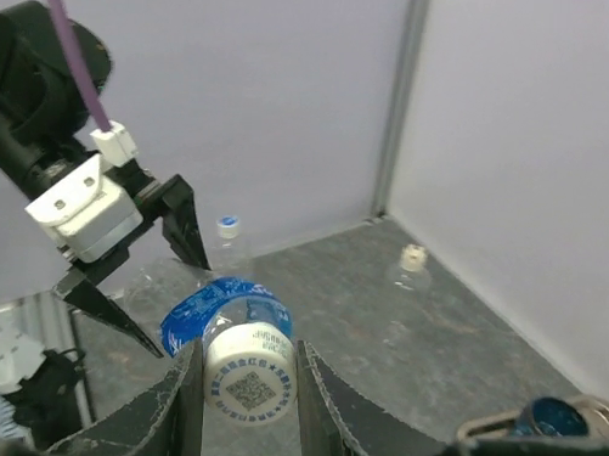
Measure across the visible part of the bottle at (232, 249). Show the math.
Physical span ≈ 5.5 cm
Edges: (214, 249), (249, 249)
Apparent span = 249 − 214 = 35 px
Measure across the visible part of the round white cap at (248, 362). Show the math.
Physical span ≈ 3.2 cm
Edges: (245, 323), (253, 425)
Apparent span = √((253 − 245)² + (425 − 323)²) = 102 px
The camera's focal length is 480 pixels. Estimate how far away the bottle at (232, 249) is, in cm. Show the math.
Distance from the camera = focal length × physical span ÷ apparent span = 480 × 5.5 ÷ 35 = 75.4 cm
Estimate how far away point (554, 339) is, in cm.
79.4
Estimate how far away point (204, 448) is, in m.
0.109
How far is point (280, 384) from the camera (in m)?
0.138
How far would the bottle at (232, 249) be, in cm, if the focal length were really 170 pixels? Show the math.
Distance from the camera = focal length × physical span ÷ apparent span = 170 × 5.5 ÷ 35 = 26.7 cm
